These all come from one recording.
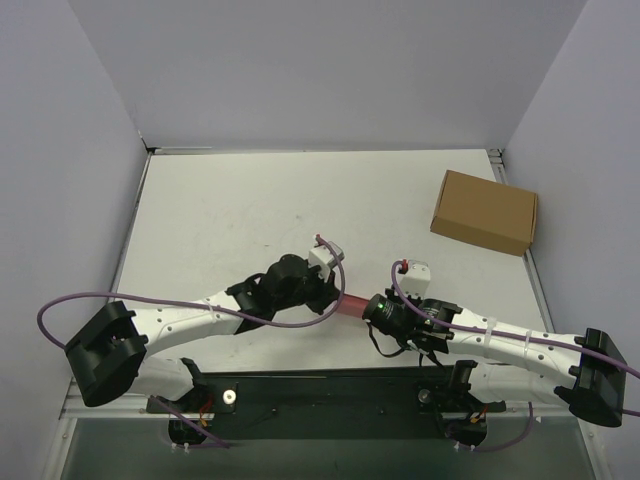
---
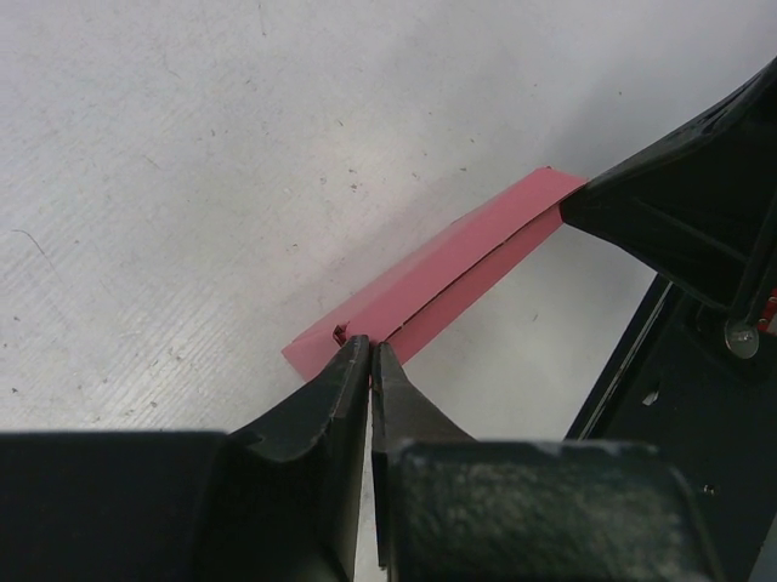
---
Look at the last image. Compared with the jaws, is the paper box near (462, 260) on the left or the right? Right, no doubt.
